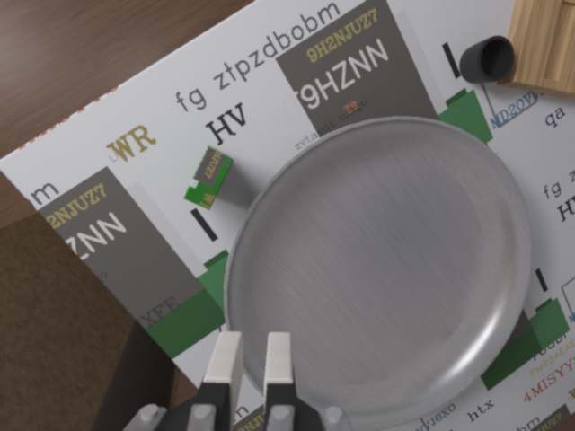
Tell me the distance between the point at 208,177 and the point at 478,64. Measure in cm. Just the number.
23.0
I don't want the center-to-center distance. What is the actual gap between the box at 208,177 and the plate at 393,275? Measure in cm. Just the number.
2.6
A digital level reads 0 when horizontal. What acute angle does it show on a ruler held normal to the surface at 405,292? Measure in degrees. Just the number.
90
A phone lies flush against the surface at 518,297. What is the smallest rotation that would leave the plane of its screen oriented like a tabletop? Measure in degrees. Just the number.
82
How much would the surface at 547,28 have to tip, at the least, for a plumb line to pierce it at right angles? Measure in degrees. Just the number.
0
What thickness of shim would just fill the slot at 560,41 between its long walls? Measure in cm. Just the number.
1.6
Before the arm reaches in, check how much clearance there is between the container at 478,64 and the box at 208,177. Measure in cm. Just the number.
20.8
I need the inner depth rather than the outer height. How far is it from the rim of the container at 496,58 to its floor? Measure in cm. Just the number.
1.8
